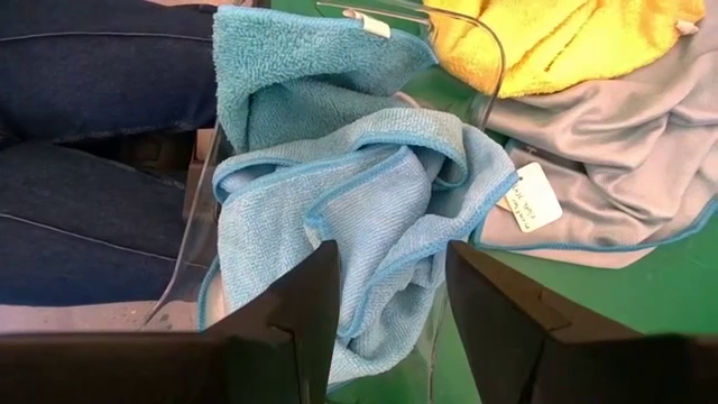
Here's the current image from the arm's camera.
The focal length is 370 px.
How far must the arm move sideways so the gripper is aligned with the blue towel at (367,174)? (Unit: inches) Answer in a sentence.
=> Taken left-right from the claw, the blue towel at (367,174) is located 0.2 inches to the left.
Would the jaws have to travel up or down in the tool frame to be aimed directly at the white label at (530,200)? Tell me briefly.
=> It's down in the gripper's frame.
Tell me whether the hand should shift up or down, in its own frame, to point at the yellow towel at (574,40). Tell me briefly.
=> It's up.
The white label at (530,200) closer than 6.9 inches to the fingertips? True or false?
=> False.
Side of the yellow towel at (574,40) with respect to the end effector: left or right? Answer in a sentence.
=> With respect to the fingers, the yellow towel at (574,40) is located on the right.
